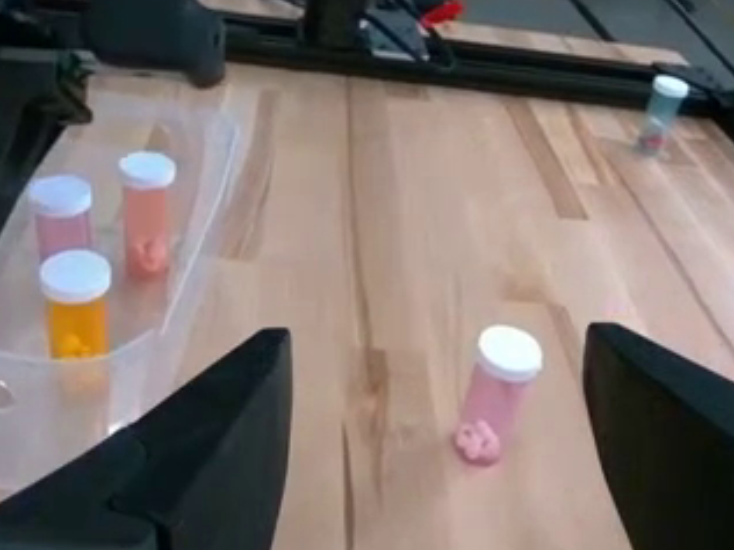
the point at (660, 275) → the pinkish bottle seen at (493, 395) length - 21.0 centimeters
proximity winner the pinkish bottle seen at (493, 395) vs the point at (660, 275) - The pinkish bottle seen at (493, 395)
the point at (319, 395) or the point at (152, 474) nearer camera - The point at (152, 474)
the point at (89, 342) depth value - 30.4 centimeters
